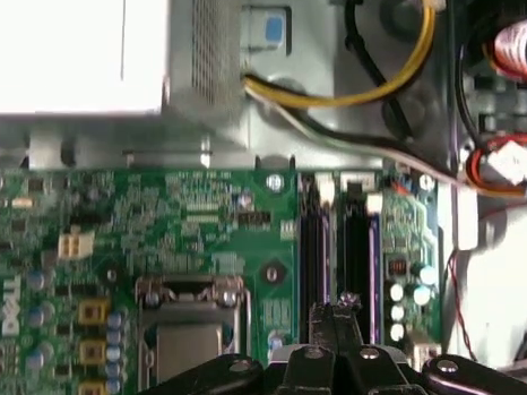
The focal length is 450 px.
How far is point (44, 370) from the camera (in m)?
0.206
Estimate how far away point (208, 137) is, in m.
0.139
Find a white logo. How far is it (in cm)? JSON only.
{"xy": [10, 285], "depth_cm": 20.8}
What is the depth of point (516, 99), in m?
0.227
